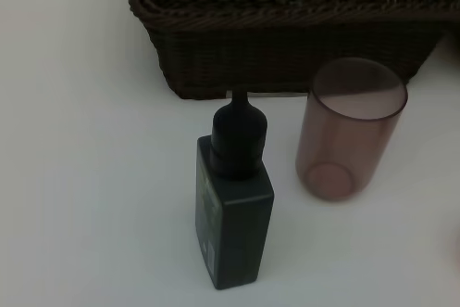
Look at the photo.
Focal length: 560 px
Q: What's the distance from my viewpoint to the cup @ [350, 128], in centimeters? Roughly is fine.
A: 39cm
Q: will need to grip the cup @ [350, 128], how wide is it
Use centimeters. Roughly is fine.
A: 7cm
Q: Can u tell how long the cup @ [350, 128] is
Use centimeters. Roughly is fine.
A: 11cm
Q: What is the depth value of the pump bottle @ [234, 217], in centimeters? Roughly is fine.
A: 34cm
